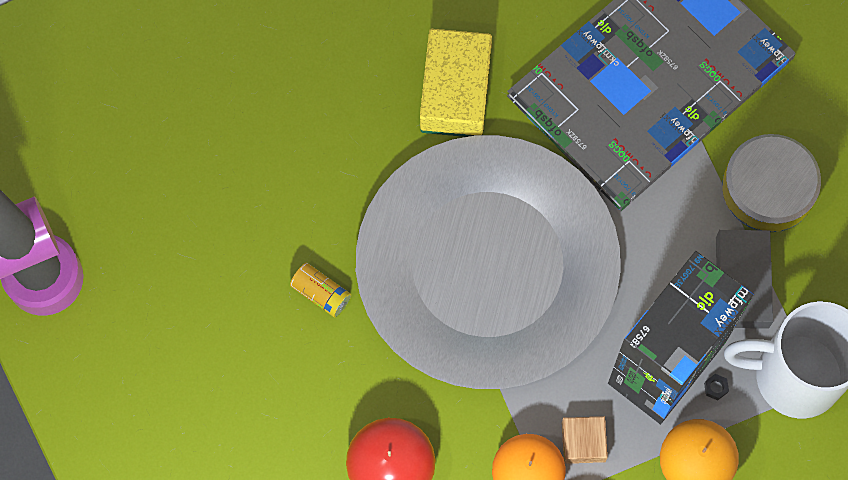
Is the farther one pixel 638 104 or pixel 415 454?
pixel 638 104

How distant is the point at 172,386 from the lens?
66.12 inches

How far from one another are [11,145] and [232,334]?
0.28 metres

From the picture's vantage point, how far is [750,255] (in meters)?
1.68

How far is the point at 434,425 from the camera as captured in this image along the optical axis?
1.67m

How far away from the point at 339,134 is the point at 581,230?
0.24 m

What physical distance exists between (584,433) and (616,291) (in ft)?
0.44

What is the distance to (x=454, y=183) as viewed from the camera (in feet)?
5.65

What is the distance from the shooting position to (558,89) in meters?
1.74

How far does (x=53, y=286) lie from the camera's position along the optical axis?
167.2 centimetres

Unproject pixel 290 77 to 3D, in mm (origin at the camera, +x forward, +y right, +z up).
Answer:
(1765, -125, 152)

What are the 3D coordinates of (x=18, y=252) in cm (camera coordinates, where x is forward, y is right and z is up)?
(154.4, -33.2, -1.0)

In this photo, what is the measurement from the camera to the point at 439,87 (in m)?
1.72

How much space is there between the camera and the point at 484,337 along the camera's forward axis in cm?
168.3

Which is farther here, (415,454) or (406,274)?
(406,274)
